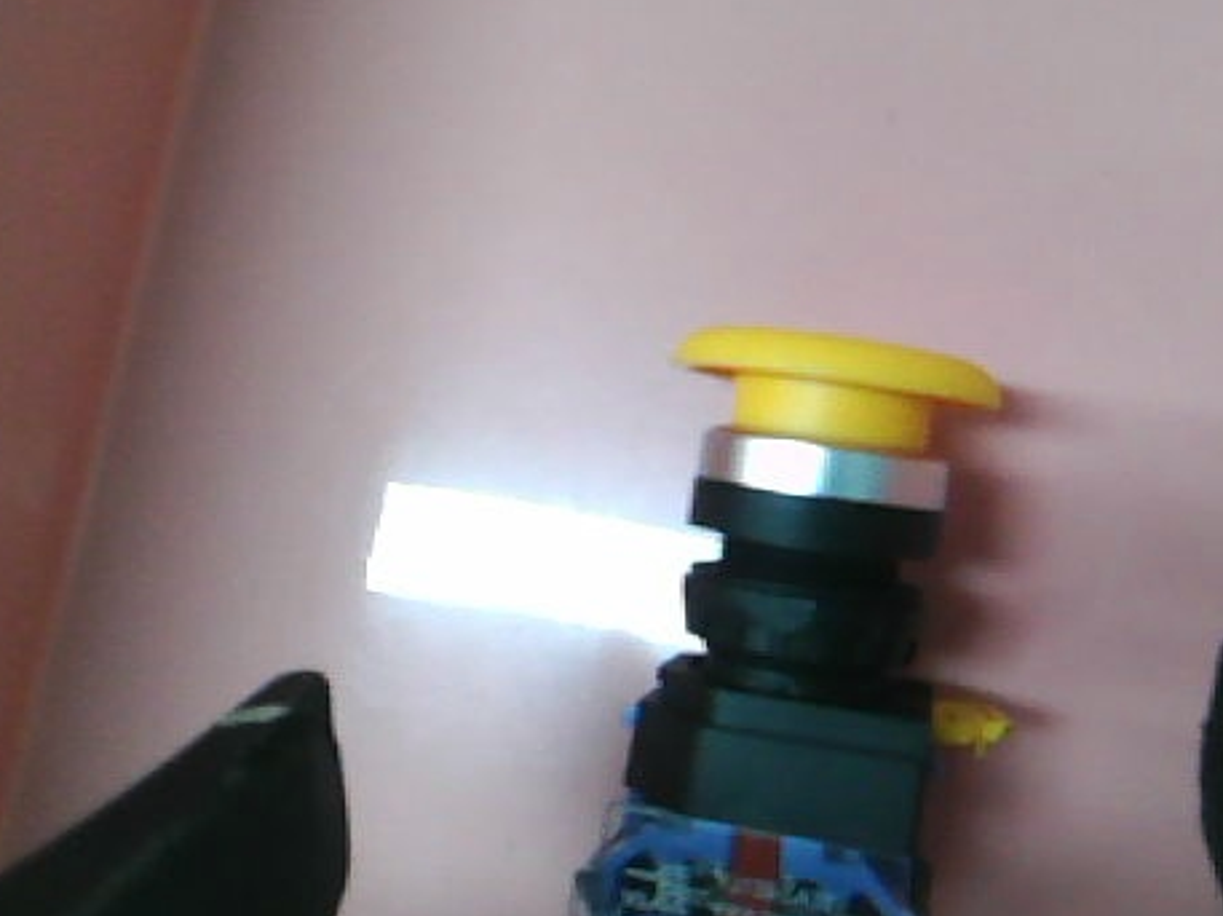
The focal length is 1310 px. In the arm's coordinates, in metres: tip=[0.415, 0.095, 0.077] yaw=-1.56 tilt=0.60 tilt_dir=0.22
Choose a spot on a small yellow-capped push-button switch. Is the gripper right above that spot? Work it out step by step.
Small yellow-capped push-button switch: pixel (841, 389)
Spot straight below the gripper: (808, 750)
Error right in the picture ≈ 0.005 m
Error up in the picture ≈ 0.036 m
Picture right, in the arm's axes = (cos(yaw), sin(yaw)) = (cos(-1.56), sin(-1.56)) = (0.011, -1.000)
Picture up, in the arm's axes = (-sin(yaw), cos(yaw)) = (1.000, 0.011)
Move = error right * picture right + error up * picture up = 0.005 * (0.011, -1.000) + 0.036 * (1.000, 0.011) = (0.036, -0.005) m
New position = tip + move = (0.415, 0.095) + (0.036, -0.005) = (0.451, 0.090) m
Length of the move = sqrt(0.036^2 + (-0.005)^2) = 0.036 m
Lined up (within 0.02 m)? 0.036 >= 0.02, so no
